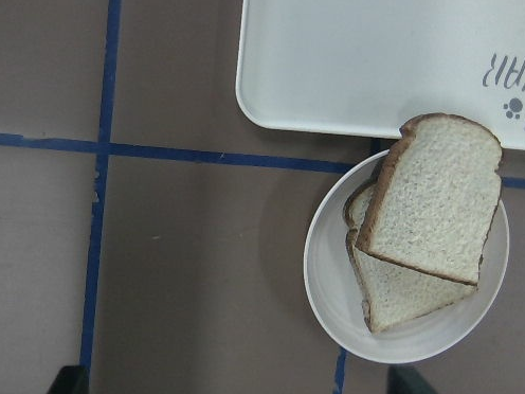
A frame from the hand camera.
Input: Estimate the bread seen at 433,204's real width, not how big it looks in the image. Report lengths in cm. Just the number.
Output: 10.6
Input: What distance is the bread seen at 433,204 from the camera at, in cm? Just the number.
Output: 41.0
